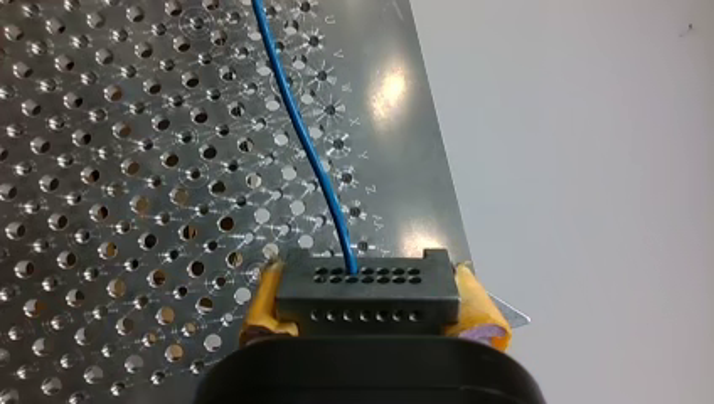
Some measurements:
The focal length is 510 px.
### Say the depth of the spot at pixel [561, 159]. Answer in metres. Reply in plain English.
Somewhere near 0.331 m.

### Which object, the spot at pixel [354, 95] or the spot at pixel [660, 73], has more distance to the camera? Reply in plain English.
Probably the spot at pixel [660, 73].

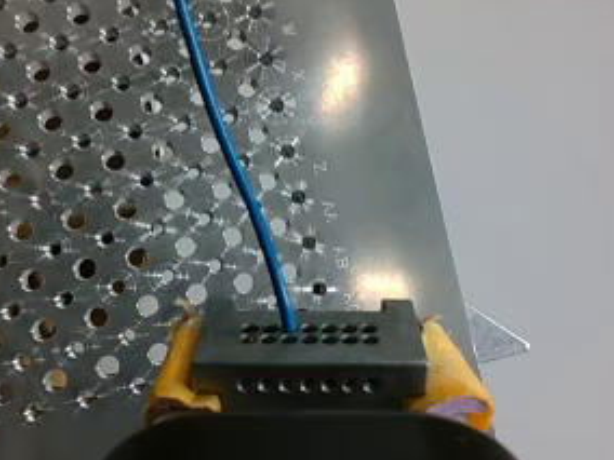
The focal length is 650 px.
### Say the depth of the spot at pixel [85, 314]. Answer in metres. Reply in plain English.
Somewhere near 0.255 m.

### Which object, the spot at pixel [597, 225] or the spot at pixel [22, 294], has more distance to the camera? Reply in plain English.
Probably the spot at pixel [597, 225].

